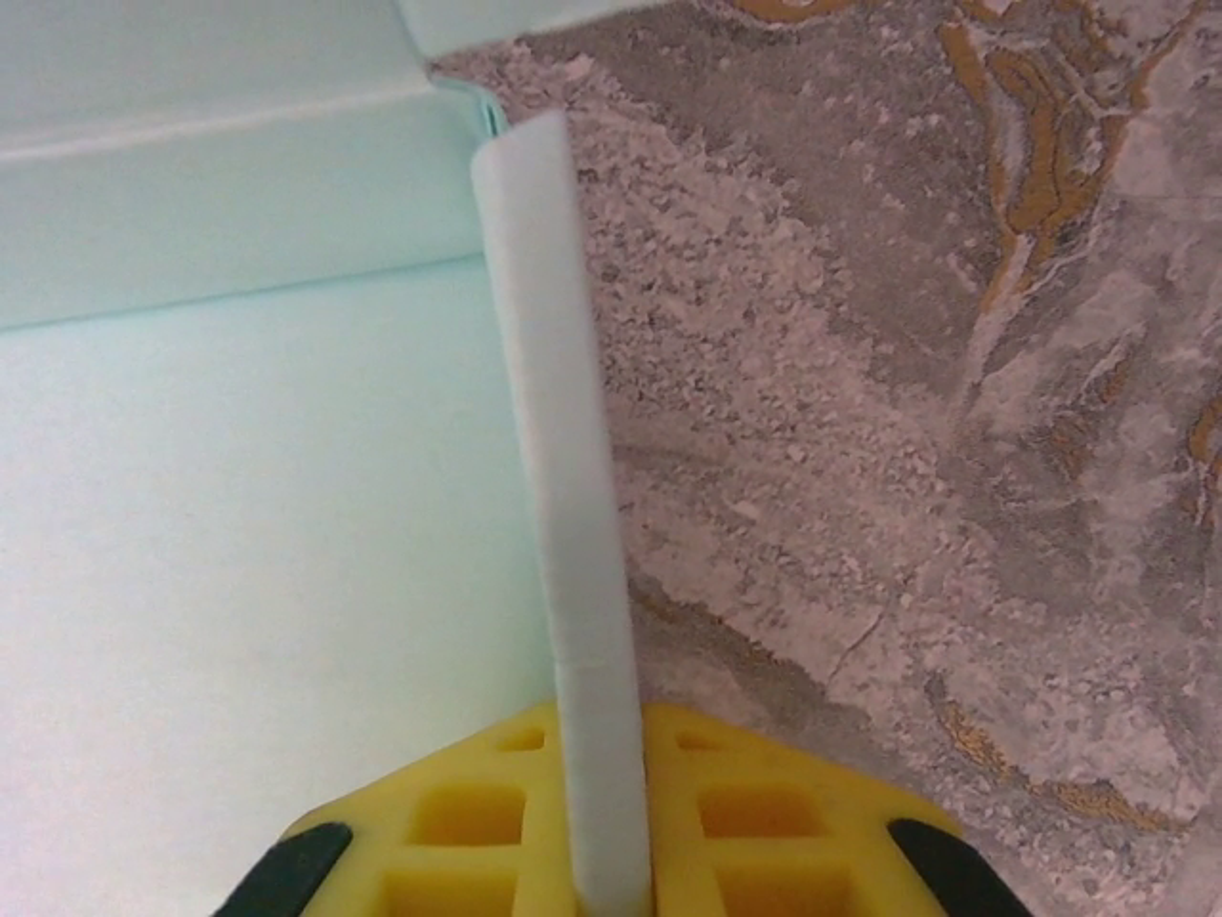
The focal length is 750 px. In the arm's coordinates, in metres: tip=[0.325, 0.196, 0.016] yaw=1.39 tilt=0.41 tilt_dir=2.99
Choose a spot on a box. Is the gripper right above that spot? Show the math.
Box: pixel (230, 478)
Spot straight below the gripper: (621, 741)
Offset right in the picture: about -0.048 m
Offset up in the picture: about 0.034 m
Picture right, in the arm's axes = (cos(yaw), sin(yaw)) = (cos(1.39), sin(1.39)) = (0.180, 0.984)
Picture up, in the arm's axes = (-sin(yaw), cos(yaw)) = (-0.984, 0.180)
Move = offset right * picture right + offset up * picture up = -0.048 * (0.180, 0.984) + 0.034 * (-0.984, 0.180) = (-0.042, -0.041) m
Target = tip + move = (0.325, 0.196) + (-0.042, -0.041) = (0.283, 0.155) m
Length of the move = sqrt((-0.042)^2 + (-0.041)^2) = 0.059 m
Lined up (within 0.02 m)? 0.059 >= 0.02, so no
